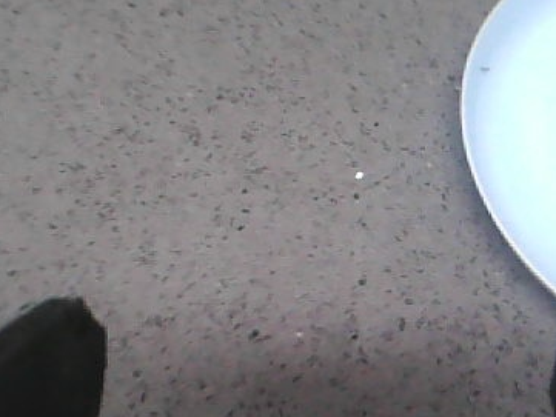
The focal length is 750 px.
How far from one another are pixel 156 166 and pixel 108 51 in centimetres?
5.8

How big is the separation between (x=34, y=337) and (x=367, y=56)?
0.230m

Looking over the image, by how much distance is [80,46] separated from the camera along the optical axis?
30.8cm

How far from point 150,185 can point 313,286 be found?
0.233 ft

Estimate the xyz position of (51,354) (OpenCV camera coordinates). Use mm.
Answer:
(-28, 18, 98)

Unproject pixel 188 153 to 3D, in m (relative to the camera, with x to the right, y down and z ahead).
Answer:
(-0.033, -0.021, 0.284)

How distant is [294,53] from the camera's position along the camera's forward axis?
30.3 centimetres

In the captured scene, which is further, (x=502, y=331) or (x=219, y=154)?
(x=219, y=154)

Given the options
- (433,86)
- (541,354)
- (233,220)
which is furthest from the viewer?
(433,86)

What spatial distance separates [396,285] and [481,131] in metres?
0.067

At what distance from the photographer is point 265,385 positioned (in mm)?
245

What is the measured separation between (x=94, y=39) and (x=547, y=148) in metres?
0.184

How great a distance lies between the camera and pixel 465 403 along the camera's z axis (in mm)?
240

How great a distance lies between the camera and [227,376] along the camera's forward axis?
247mm

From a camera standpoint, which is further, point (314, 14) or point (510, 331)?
point (314, 14)

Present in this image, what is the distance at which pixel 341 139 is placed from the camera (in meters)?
0.285

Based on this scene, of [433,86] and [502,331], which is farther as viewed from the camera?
[433,86]

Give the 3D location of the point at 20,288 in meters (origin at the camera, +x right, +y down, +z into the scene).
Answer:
(-0.086, 0.027, 0.263)

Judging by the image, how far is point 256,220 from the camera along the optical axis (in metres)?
0.271

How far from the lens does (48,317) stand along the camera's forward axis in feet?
0.328

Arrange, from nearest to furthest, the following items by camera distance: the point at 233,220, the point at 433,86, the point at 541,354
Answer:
the point at 541,354 → the point at 233,220 → the point at 433,86

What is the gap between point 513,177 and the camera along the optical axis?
0.273m

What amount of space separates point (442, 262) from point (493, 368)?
1.56 inches
